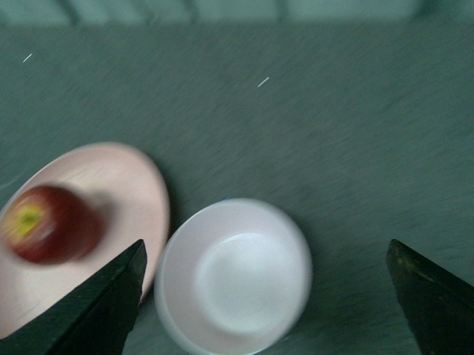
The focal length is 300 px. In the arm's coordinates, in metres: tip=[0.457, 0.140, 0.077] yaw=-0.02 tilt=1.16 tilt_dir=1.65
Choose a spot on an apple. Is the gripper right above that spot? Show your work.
Apple: pixel (49, 225)
Spot straight below the gripper: (291, 332)
Gap right in the image ≈ -0.205 m
Gap up in the image ≈ 0.079 m
Image right, in the arm's axes = (cos(yaw), sin(yaw)) = (cos(-0.02), sin(-0.02)) = (1.000, -0.020)
Image up, in the arm's axes = (-sin(yaw), cos(yaw)) = (0.020, 1.000)
Move = gap right × image right + gap up × image up = -0.205 × (1.000, -0.020) + 0.079 × (0.020, 1.000) = (-0.203, 0.083) m
Goal = tip + move = (0.457, 0.140) + (-0.203, 0.083) = (0.254, 0.223) m
Length of the move = √((-0.203)² + 0.083²) = 0.219 m
Lined up (within 0.02 m)? 0.219 ≥ 0.02, so no
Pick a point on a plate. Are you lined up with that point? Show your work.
Plate: pixel (111, 174)
Spot straight below the gripper: (291, 332)
Gap right in the image ≈ -0.200 m
Gap up in the image ≈ 0.174 m
Image right, in the arm's axes = (cos(yaw), sin(yaw)) = (cos(-0.02), sin(-0.02)) = (1.000, -0.020)
Image up, in the arm's axes = (-sin(yaw), cos(yaw)) = (0.020, 1.000)
Move = gap right × image right + gap up × image up = -0.200 × (1.000, -0.020) + 0.174 × (0.020, 1.000) = (-0.197, 0.178) m
Goal = tip + move = (0.457, 0.140) + (-0.197, 0.178) = (0.260, 0.318) m
Length of the move = √((-0.197)² + 0.178²) = 0.266 m
Lined up (within 0.02 m)? 0.266 ≥ 0.02, so no
